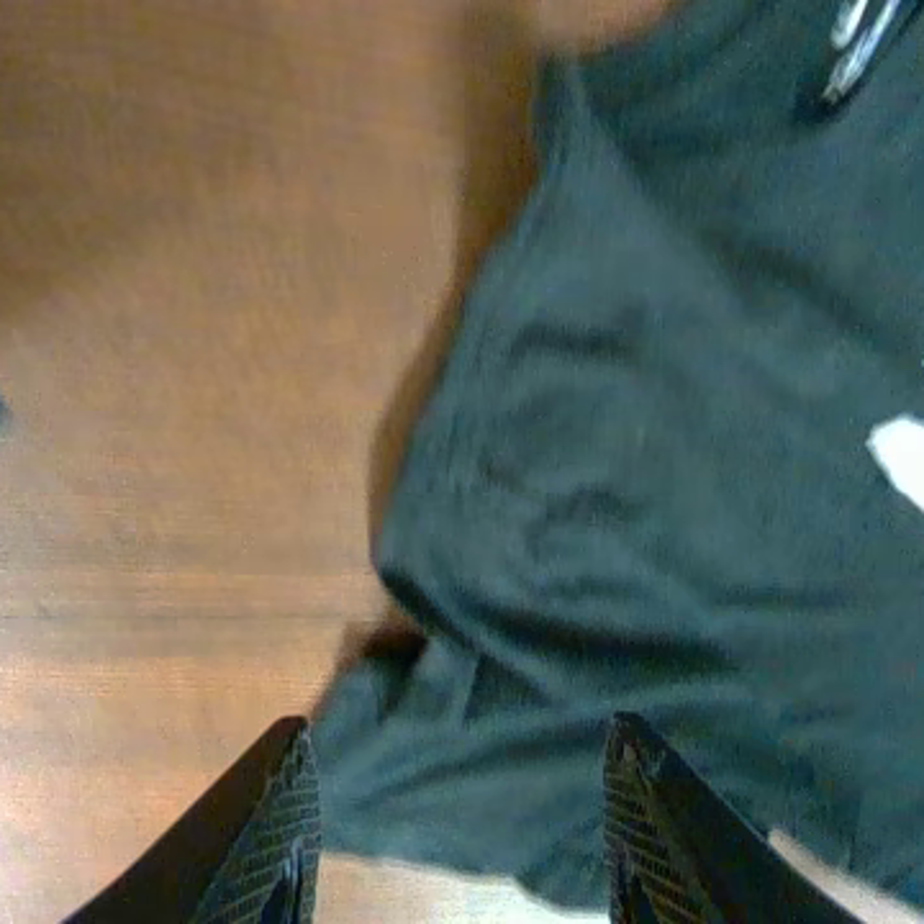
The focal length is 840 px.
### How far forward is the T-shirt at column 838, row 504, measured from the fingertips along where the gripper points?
19.3 centimeters

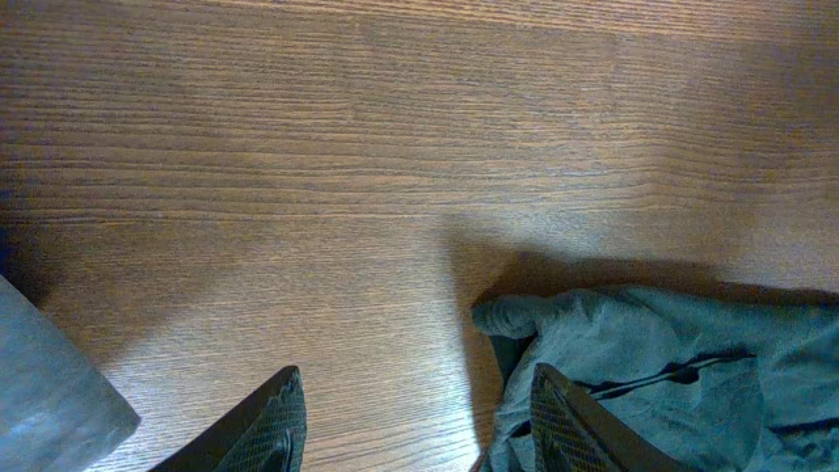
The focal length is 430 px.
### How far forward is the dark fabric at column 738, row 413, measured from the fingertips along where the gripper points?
15.6 centimeters

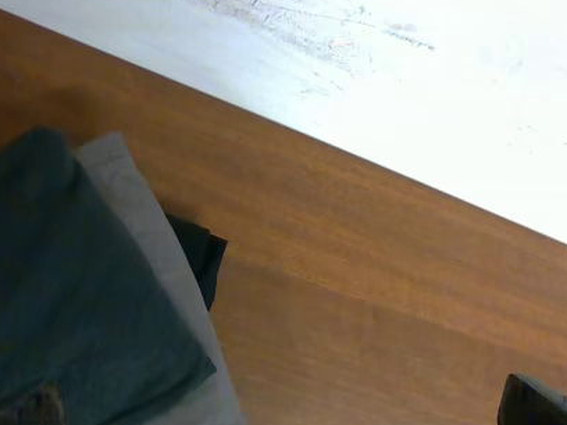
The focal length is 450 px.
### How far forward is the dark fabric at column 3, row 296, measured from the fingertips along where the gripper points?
13.4 centimeters

